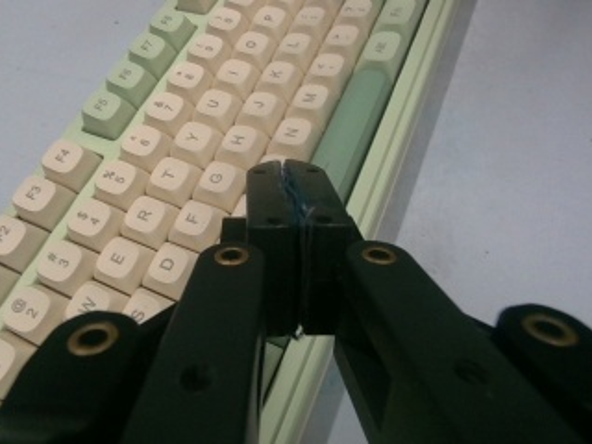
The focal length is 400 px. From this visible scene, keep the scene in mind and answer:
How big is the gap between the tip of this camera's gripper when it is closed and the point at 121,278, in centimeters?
6.6

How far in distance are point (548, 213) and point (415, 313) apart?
0.13 metres

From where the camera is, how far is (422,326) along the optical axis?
0.06 metres

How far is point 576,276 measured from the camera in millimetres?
148

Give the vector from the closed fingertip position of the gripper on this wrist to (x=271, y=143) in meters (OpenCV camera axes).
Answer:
(-0.005, -0.026, 0.050)

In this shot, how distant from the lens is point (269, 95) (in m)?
0.17

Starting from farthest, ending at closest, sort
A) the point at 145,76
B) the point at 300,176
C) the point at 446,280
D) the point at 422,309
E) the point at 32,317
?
the point at 145,76
the point at 446,280
the point at 32,317
the point at 300,176
the point at 422,309

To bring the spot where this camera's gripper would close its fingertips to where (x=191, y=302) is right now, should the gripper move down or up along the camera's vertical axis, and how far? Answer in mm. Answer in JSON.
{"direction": "down", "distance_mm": 17}

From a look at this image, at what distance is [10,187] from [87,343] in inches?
7.65

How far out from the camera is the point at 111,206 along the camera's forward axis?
0.15 metres

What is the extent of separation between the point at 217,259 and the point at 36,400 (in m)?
0.04

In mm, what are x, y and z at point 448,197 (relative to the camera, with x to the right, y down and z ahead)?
(61, -10, 169)

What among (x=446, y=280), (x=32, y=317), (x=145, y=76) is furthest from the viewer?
(x=145, y=76)

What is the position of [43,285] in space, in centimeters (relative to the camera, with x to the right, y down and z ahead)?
(-9.2, 2.3, 13.8)

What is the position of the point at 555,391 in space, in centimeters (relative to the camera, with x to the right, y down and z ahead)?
(3.3, 2.1, 5.3)

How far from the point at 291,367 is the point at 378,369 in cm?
5.8

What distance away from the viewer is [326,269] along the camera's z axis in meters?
0.08

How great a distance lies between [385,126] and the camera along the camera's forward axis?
16.3cm

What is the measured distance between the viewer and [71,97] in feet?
0.76

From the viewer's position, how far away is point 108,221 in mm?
143

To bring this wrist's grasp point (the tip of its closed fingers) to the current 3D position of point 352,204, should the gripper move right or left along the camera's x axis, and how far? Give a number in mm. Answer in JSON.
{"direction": "right", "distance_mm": 25}

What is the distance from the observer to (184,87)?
0.17 metres

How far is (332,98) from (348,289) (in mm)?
113

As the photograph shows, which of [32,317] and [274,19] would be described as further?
[274,19]

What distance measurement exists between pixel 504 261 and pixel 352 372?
0.10 metres

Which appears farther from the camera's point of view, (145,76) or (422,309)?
(145,76)

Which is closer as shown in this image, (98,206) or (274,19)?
(98,206)
